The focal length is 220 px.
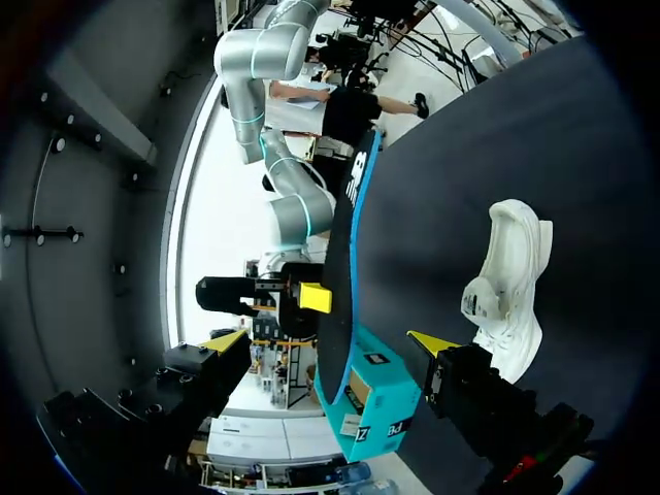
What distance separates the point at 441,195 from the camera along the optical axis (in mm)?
455

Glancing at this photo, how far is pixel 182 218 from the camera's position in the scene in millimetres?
2769

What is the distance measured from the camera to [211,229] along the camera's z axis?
9.518ft

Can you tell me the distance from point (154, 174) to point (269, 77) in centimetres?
326.9

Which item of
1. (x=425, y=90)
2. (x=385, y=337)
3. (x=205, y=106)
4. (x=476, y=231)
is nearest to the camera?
(x=476, y=231)

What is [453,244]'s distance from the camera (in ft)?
1.36

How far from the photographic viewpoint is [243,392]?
2924 millimetres

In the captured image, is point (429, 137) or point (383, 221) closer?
point (429, 137)

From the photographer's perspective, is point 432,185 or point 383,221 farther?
point 383,221

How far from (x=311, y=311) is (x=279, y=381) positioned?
3291mm

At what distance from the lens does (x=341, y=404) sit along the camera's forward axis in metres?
0.65

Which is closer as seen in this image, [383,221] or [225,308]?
[383,221]

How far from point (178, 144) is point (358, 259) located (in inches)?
128.48

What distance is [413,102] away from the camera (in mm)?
1733

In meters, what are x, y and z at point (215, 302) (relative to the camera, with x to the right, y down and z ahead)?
(-1.139, 0.501, 1.942)

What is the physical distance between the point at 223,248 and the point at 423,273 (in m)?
3.04

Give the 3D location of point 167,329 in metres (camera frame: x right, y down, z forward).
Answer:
(-2.338, 1.115, 2.391)

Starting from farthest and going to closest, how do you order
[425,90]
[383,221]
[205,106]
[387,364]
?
1. [205,106]
2. [425,90]
3. [383,221]
4. [387,364]

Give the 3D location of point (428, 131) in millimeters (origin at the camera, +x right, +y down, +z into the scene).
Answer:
(282, -342, 498)

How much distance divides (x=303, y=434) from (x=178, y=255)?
3.22 metres

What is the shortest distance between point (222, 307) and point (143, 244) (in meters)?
1.79

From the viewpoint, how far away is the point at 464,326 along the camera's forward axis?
35.1 centimetres

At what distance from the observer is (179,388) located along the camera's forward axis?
0.155ft
